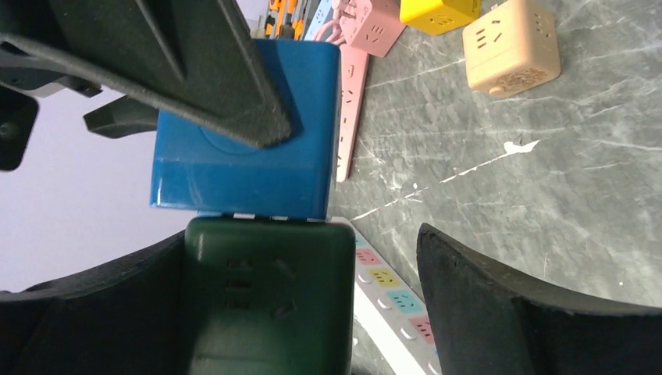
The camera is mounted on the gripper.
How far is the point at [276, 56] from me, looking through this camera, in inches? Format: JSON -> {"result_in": 4.3}
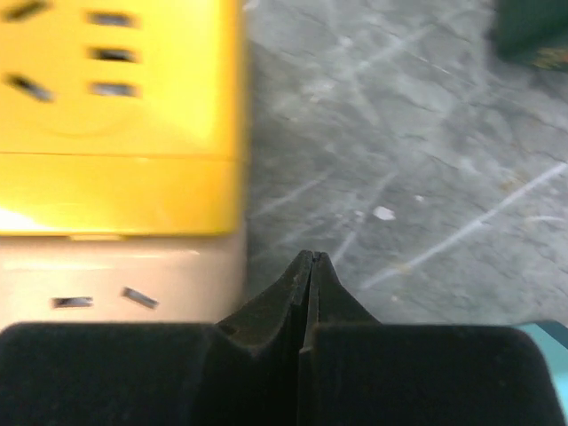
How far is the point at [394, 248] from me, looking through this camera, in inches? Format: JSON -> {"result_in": 6.1}
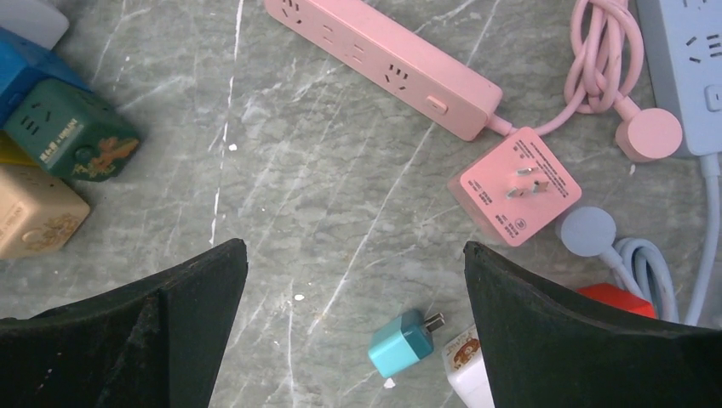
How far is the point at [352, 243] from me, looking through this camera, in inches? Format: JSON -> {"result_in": 12.4}
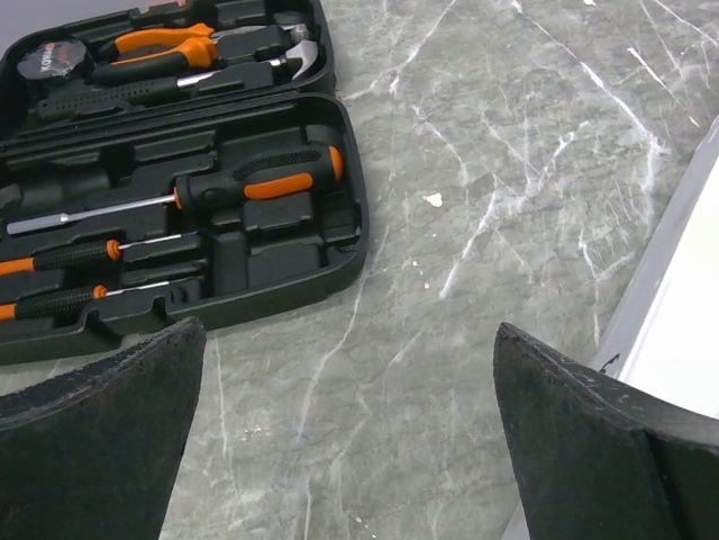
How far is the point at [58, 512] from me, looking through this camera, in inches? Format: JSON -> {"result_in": 3.1}
